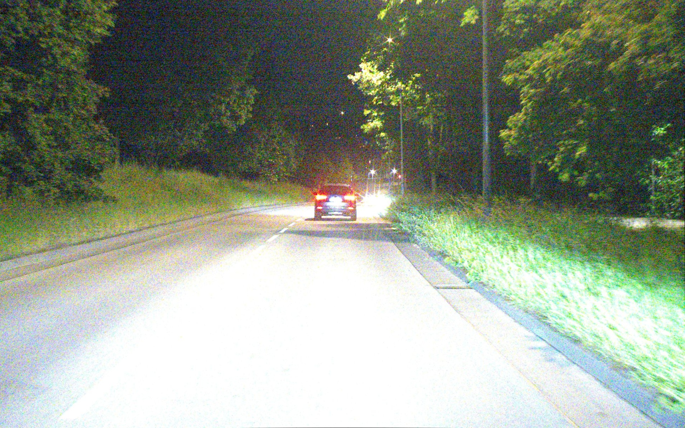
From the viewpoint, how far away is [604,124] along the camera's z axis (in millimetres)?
13307

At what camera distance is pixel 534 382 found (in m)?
9.50

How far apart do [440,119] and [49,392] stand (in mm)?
52814

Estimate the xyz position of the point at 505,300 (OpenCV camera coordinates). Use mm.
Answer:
(2074, 1132, 15365)

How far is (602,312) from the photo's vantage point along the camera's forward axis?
1014 cm

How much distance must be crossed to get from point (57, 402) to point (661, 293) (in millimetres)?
4559

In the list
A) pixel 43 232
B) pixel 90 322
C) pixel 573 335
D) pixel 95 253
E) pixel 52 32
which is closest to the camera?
pixel 573 335

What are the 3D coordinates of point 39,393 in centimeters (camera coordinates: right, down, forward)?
(-216, 131, 876)

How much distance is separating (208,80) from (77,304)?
131ft

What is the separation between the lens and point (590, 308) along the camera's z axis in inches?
426

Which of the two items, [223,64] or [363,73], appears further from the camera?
[363,73]

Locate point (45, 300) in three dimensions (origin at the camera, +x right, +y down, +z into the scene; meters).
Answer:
(-3.71, 1.13, 15.37)

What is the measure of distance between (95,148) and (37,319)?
17.4 meters

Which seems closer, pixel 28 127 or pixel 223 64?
pixel 28 127

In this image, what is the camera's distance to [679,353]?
809 cm

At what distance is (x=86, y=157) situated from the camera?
100 ft

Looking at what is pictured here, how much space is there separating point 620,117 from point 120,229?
20.2 metres

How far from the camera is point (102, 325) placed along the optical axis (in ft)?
42.1

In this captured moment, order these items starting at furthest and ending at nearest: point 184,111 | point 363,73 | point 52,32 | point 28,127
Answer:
point 363,73, point 184,111, point 28,127, point 52,32

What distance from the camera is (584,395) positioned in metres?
8.91

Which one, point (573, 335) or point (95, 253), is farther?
point (95, 253)

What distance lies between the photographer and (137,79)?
53.1 meters

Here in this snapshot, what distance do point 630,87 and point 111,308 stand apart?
6504 mm
